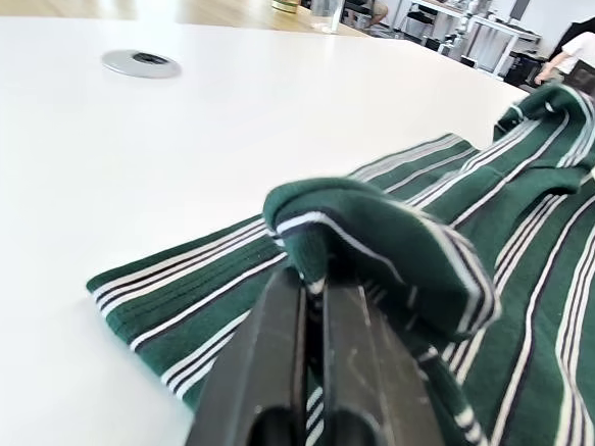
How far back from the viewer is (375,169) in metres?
0.234

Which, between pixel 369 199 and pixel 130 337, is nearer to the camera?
pixel 369 199

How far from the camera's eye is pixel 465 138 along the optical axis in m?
0.328

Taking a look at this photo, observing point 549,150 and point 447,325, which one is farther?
point 549,150

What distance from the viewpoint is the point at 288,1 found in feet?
2.173

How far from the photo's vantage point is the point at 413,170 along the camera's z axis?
0.800 feet

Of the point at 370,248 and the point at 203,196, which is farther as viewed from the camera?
the point at 203,196

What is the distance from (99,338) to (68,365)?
0.011m

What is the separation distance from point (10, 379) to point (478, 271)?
0.462ft

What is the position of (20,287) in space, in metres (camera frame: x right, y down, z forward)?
(-0.101, 0.024, 0.114)

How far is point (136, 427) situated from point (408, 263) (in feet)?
0.309

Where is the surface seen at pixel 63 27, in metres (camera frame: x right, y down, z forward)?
(-0.212, -0.177, 0.293)

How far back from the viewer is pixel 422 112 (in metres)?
0.365

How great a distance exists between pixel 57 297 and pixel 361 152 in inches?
8.47

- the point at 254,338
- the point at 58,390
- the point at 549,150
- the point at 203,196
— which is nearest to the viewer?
the point at 254,338

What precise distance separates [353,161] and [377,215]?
6.72 inches

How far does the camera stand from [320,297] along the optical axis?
7.4 cm

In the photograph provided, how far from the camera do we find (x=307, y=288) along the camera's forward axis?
0.075 meters

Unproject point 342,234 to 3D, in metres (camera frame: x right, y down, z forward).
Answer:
(0.011, 0.003, 0.076)

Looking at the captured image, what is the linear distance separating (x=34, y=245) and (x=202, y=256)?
6.6cm

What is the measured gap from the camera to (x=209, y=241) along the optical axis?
0.147 metres

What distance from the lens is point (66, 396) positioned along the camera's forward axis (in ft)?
0.311

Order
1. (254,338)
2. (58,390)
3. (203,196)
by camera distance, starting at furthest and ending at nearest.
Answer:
(203,196) > (58,390) > (254,338)
